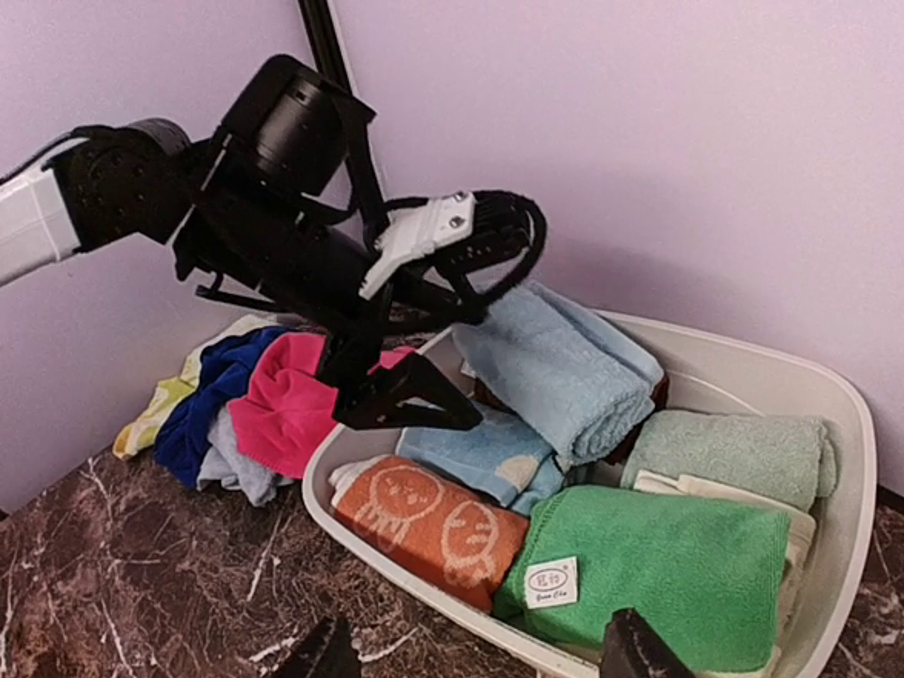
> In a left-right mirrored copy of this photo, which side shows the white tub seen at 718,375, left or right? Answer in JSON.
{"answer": "left"}
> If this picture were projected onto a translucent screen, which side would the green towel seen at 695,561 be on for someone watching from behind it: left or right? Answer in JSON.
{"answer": "left"}
